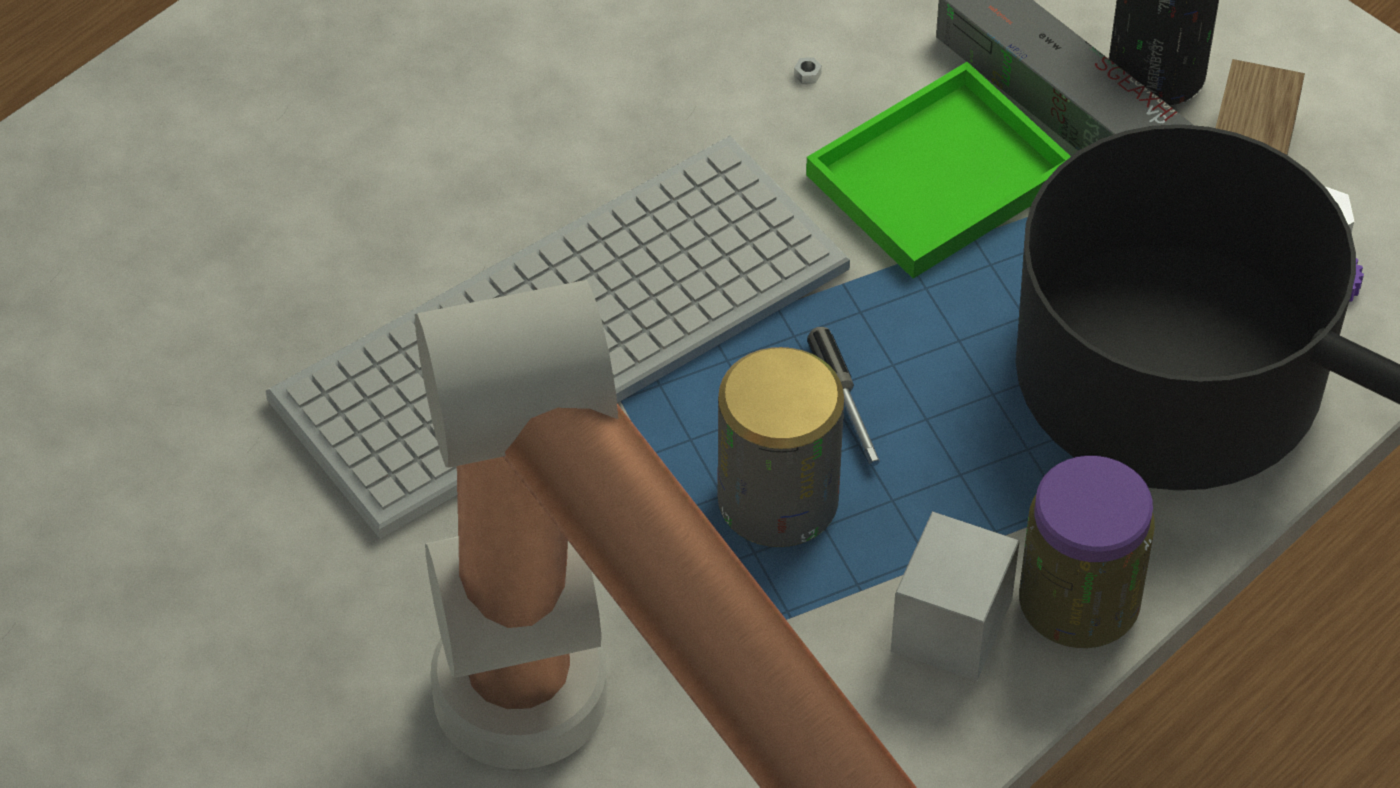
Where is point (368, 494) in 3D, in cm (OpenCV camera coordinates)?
(-20.1, 6.1, 216.8)

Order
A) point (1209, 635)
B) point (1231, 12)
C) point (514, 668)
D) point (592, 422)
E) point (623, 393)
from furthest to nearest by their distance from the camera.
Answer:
1. point (1209, 635)
2. point (1231, 12)
3. point (623, 393)
4. point (514, 668)
5. point (592, 422)

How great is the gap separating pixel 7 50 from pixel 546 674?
152.2 centimetres

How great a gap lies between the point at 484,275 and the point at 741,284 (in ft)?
0.537

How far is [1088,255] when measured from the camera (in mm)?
2286

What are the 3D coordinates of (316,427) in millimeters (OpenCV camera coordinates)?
(-236, 21, 2198)

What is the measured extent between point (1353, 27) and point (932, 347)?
0.403 m

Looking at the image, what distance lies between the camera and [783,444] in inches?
81.66

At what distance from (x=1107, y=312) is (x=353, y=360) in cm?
47.8

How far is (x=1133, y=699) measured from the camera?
292.8 centimetres

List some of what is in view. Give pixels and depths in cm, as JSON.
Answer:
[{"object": "box", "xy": [1049, 69], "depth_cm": 233.9}, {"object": "pot", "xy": [1186, 299], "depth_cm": 227.0}]

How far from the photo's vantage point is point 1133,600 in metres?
2.091

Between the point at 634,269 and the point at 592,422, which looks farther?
the point at 634,269

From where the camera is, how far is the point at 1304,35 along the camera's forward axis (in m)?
2.413

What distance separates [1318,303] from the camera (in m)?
2.232

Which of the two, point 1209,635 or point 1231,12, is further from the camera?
point 1209,635

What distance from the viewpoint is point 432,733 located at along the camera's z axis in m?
2.082

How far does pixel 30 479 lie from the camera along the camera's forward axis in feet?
7.191
